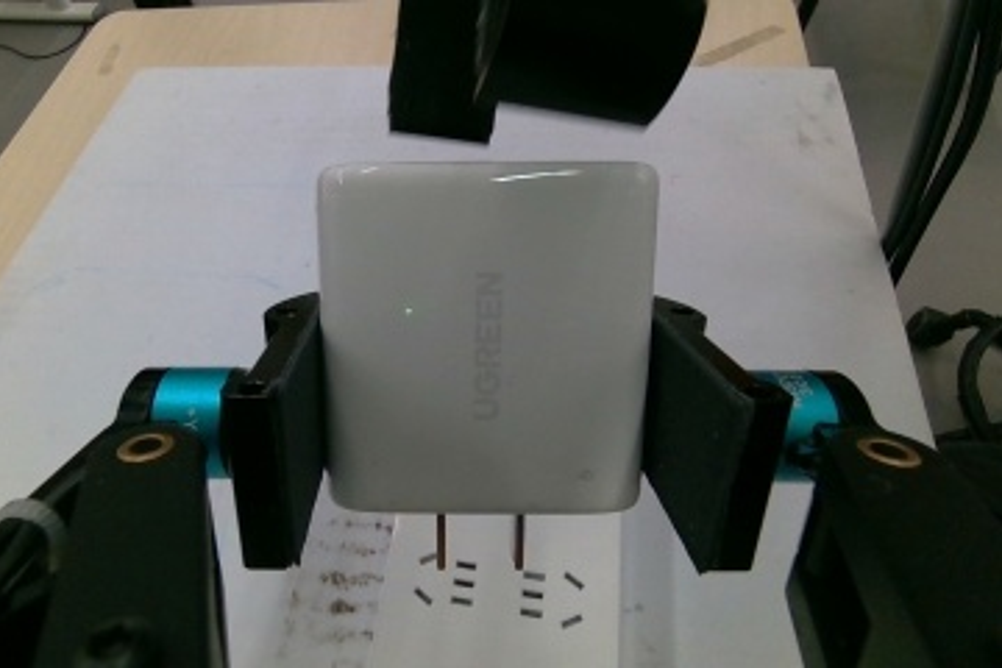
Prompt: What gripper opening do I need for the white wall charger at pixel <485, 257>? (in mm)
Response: 47

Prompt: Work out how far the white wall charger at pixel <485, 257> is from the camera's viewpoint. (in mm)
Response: 84

